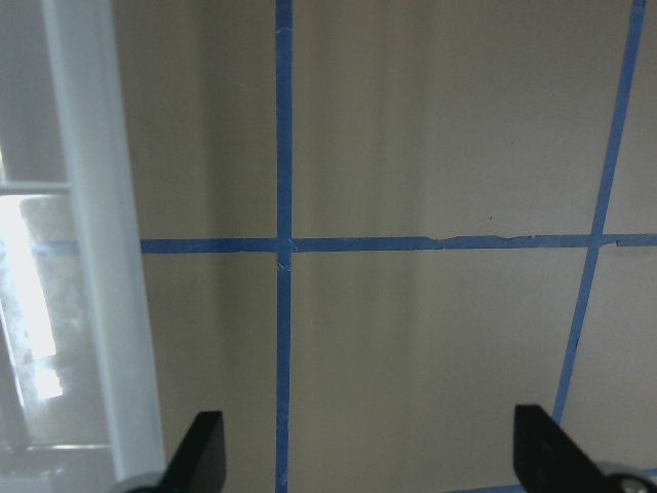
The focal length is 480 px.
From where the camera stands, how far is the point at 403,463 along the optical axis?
406 mm

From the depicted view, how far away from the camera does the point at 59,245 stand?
0.30 meters

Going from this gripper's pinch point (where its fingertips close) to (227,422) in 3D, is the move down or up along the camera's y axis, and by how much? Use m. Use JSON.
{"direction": "down", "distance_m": 0.077}

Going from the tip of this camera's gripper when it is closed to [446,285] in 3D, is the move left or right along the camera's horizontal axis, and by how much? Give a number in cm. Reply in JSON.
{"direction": "right", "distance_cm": 7.5}

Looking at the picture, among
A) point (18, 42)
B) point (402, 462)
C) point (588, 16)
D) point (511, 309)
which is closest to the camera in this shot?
point (18, 42)

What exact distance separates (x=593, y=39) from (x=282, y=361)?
0.31 meters

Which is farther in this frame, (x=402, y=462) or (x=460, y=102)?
(x=402, y=462)

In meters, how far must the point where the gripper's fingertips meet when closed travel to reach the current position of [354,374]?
0.21

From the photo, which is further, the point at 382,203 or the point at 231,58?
the point at 382,203

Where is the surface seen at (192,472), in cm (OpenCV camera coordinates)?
(-3.3, 5.3, 11.2)

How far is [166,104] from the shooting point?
288 millimetres

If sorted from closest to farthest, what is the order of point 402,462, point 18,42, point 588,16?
1. point 18,42
2. point 588,16
3. point 402,462

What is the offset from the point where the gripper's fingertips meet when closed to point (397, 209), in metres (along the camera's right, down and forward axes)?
(0.035, -0.084, 0.172)

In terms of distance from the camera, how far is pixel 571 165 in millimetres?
343

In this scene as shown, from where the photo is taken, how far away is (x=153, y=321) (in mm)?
331

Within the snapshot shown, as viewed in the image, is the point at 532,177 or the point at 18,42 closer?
the point at 18,42

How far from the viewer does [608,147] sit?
0.34 metres

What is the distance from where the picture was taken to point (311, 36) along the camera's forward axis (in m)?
0.29

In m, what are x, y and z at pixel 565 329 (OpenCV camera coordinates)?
(0.190, 0.067, 0.387)

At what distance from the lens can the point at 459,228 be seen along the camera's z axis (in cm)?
34.4

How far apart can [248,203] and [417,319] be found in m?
0.15

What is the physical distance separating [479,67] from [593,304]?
0.700ft

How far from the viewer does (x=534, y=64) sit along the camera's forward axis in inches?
12.41

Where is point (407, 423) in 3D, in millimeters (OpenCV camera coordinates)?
(63, 146, 393)

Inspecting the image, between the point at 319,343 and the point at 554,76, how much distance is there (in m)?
0.25

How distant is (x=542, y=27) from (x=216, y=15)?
0.21 meters

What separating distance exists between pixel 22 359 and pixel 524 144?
0.38 m
